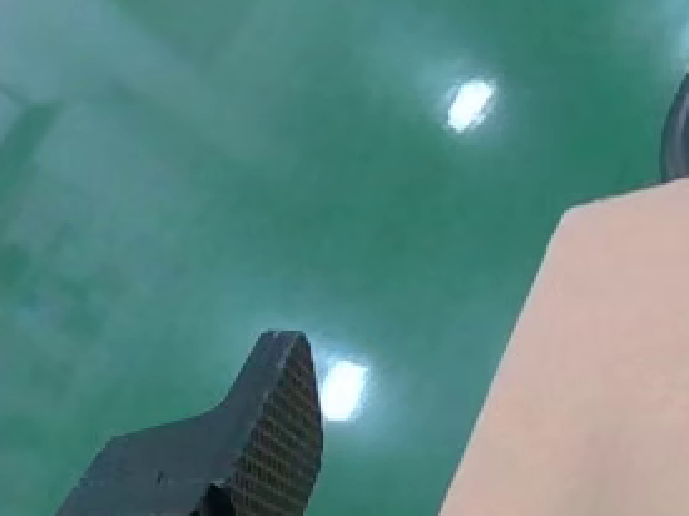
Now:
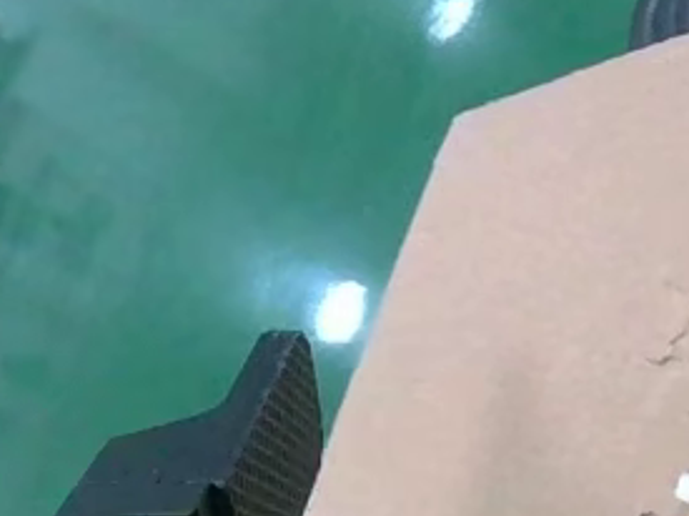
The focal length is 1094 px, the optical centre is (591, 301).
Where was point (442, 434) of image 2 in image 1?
[564, 466]
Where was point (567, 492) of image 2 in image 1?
[678, 510]
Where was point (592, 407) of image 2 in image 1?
out of view
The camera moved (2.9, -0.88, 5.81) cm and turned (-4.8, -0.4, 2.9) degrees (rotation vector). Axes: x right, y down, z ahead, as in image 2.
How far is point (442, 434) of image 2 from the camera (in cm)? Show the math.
Same point in image 1: (564, 466)
Lens distortion: small
Corrected for the turn = (564, 466) rotated by (4.8, 0.4, -2.9) degrees = (578, 374)
Parallax in x = 578 − 442 = 136 px
Pixels from centre = 578 − 591 = -13 px
Depth = (focal length × move right − pixels from centre × move ahead) / parallax = (1094 × 2.9 − (-13) × 5.81) / 136 = (3172.6 − (-75.53)) / 136 = 3248.13 / 136 = 23.9 cm
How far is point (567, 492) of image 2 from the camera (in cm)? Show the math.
Same point in image 1: (678, 510)
Lens distortion: small
Corrected for the turn = (678, 510) rotated by (4.8, 0.4, -2.9) degrees = (693, 412)
Parallax in x = 693 − 567 = 126 px
Pixels from centre = 693 − 591 = 102 px
Depth = (focal length × move right − pixels from centre × move ahead) / parallax = (1094 × 2.9 − 102 × 5.81) / 126 = (3172.6 − 592.62) / 126 = 2579.98 / 126 = 20.5 cm
